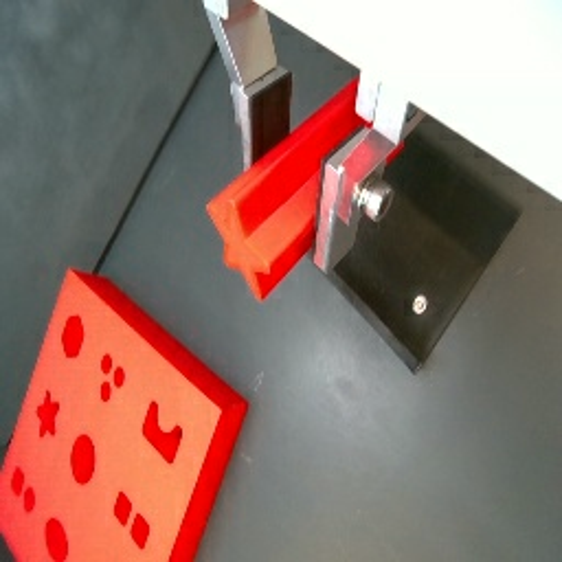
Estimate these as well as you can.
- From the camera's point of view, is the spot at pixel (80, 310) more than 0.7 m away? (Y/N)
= N.
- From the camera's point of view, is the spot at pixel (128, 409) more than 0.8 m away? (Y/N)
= N.
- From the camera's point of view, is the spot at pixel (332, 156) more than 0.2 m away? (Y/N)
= N.
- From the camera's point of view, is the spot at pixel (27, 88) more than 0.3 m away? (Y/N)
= Y.
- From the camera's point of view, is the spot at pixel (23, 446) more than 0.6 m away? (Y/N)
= N.
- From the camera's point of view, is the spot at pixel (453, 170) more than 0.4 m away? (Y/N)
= N.
